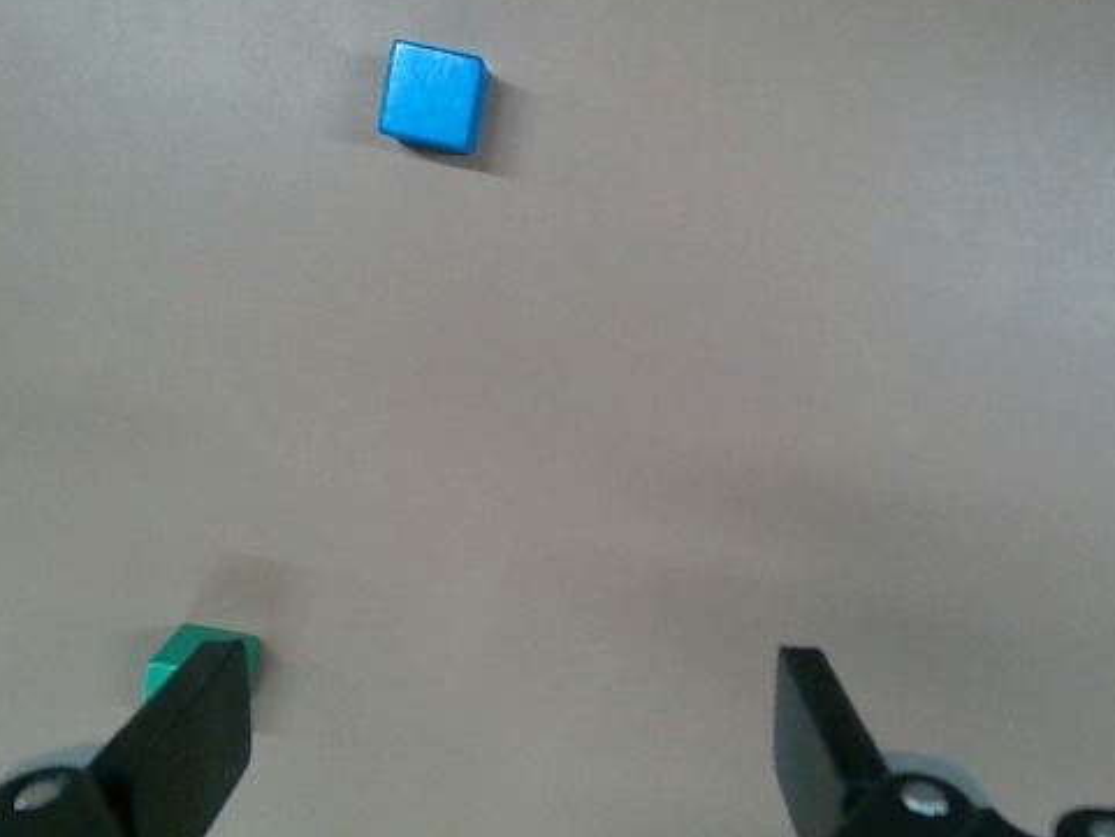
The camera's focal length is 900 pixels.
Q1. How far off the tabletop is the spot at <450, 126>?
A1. 0.040 meters

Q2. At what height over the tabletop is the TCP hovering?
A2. 0.391 meters

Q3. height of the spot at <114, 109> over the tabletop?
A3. 0.000 meters

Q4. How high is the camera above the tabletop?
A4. 0.544 meters

